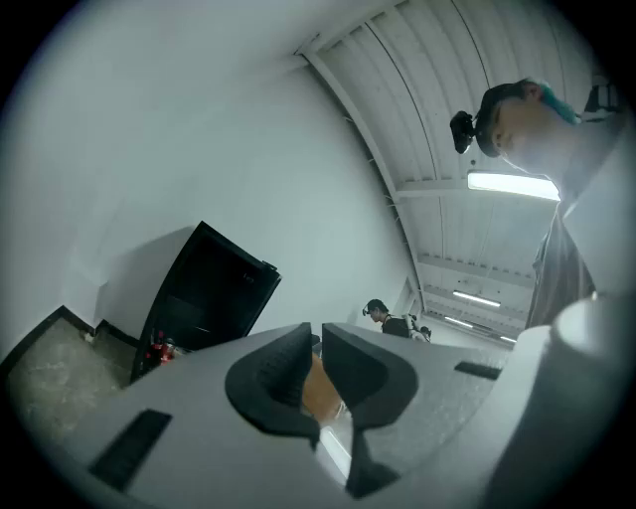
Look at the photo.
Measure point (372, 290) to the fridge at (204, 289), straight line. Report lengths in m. I get 2.03 meters.
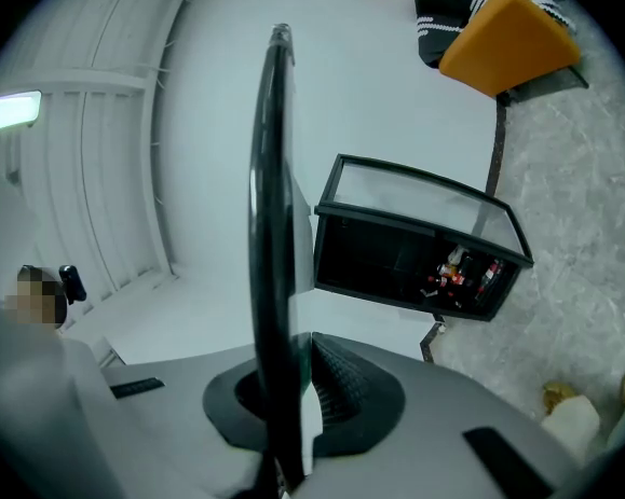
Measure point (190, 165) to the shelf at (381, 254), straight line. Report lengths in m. I get 1.58 meters.
